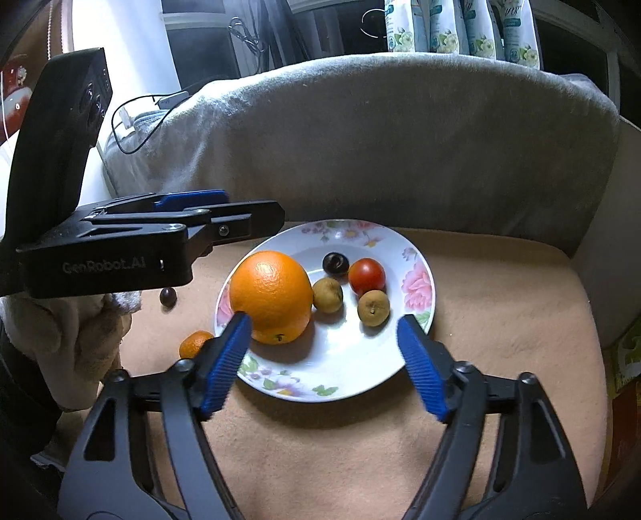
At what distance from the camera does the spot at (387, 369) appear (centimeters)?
13.3 centimeters

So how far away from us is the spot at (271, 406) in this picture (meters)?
0.150 meters

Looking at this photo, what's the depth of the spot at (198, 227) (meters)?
0.090 meters

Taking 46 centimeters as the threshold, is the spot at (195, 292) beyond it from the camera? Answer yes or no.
no

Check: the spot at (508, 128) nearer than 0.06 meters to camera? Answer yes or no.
no

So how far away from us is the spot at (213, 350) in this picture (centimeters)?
7.8 centimeters

